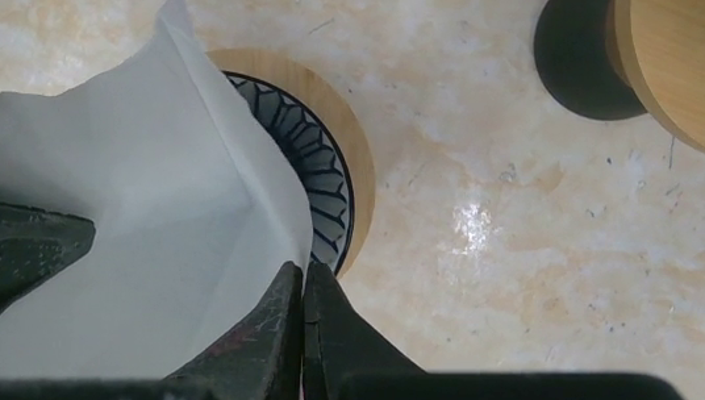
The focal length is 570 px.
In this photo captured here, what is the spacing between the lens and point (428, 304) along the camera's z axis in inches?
14.54

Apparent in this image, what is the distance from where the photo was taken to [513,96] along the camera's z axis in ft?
1.149

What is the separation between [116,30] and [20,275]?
0.793ft

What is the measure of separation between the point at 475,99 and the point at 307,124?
0.605 feet

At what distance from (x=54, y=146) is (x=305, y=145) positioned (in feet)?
0.261

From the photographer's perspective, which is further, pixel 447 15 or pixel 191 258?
pixel 447 15

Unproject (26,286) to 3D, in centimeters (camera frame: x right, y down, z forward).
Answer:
(-8.4, 2.2, 14.2)

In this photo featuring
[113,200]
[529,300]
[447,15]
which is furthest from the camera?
[529,300]

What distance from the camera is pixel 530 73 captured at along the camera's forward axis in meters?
0.348

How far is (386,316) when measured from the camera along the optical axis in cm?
37.0

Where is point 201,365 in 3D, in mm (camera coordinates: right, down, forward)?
(-22, 24, 80)

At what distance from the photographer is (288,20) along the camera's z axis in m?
0.338

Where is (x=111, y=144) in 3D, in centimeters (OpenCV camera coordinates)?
(-6.6, -1.5, 15.2)

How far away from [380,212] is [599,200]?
0.447 feet

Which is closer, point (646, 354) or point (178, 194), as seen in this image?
point (178, 194)

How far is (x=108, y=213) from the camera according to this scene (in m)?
0.161

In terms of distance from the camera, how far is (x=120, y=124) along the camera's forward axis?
15.1 cm

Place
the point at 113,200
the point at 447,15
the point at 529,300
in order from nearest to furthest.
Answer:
the point at 113,200 < the point at 447,15 < the point at 529,300

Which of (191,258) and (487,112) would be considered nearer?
(191,258)

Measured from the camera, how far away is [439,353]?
1.230 feet

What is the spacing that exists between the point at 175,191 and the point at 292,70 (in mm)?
93

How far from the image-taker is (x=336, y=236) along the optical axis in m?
0.201

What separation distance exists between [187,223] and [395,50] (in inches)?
8.33
